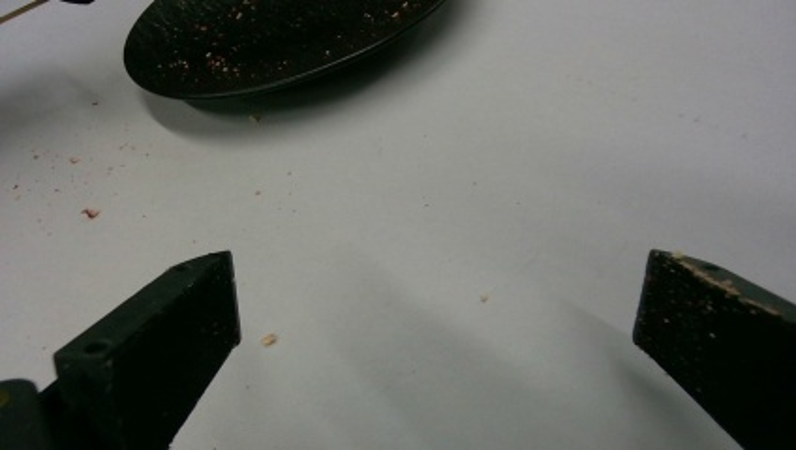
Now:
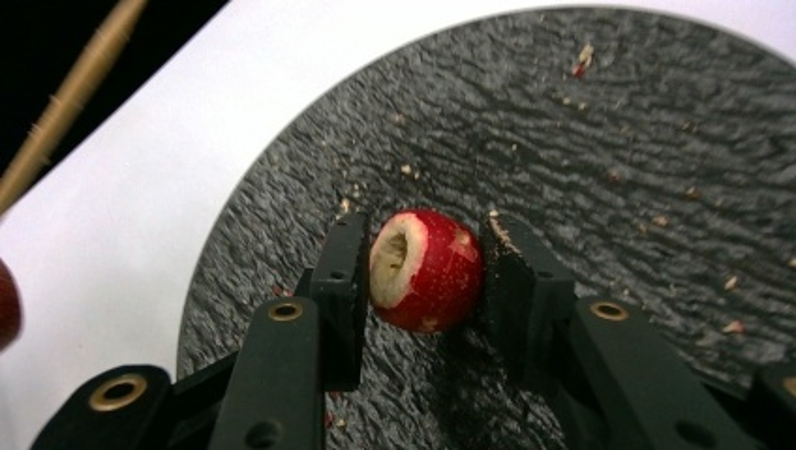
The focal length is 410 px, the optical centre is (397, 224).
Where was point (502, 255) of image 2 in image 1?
on the gripper
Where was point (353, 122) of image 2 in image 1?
out of view
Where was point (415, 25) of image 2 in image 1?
out of view
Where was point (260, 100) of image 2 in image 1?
out of view
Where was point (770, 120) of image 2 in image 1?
out of view
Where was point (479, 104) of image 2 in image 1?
out of view
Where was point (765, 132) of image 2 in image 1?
out of view
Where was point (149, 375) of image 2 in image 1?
on the gripper
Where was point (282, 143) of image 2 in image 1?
out of view
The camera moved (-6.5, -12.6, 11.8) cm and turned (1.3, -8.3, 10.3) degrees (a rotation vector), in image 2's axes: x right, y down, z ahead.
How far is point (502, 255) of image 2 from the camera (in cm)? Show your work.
Match in image 1: it moves with the camera, so can't triangulate
Estimated depth ≈ 8.8 cm
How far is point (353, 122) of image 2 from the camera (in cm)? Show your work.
Match in image 1: out of view, so can't triangulate
Estimated depth ≈ 18.8 cm
